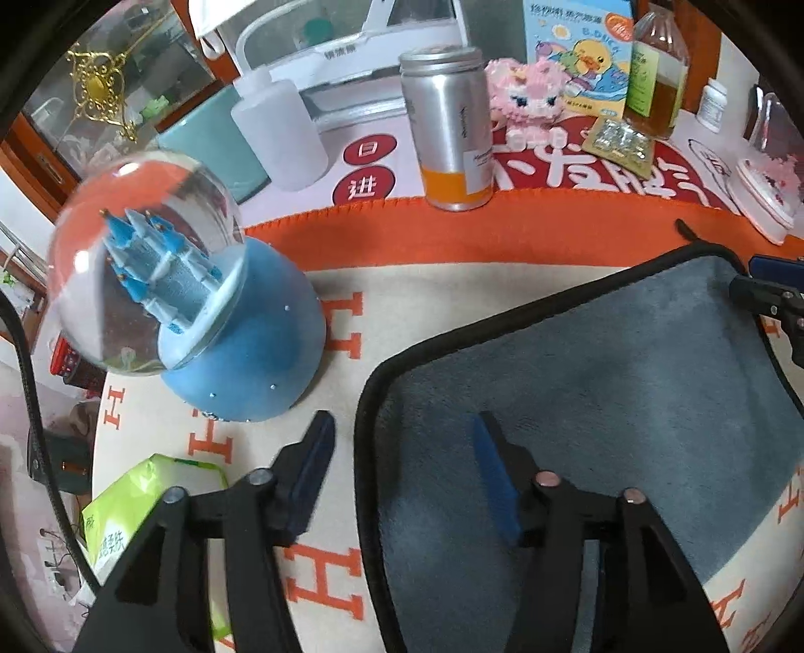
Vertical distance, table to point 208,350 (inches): 3
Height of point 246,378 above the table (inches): 2
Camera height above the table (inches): 6
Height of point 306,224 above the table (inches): 0
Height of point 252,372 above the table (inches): 2
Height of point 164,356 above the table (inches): 3
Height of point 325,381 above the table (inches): 0
